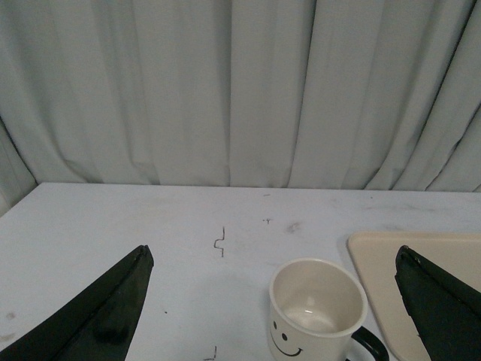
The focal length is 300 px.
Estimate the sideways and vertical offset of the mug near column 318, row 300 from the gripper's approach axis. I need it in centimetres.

To line the gripper up with the mug near column 318, row 300 in its own frame, it should move 8.8 centimetres to the right and 23.9 centimetres down.

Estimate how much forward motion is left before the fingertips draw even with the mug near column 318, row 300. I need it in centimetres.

The mug near column 318, row 300 is 17.1 centimetres ahead.

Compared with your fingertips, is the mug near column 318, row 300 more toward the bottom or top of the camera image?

The mug near column 318, row 300 is closer to the bottom edge than the fingertips.

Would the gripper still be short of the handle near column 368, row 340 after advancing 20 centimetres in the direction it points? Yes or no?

no

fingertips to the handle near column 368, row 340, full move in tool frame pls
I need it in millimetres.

It's 108 millimetres to the right, 188 millimetres down and 86 millimetres forward in the gripper's frame.

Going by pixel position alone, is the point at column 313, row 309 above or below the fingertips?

In the frame, the point at column 313, row 309 is below the fingertips.

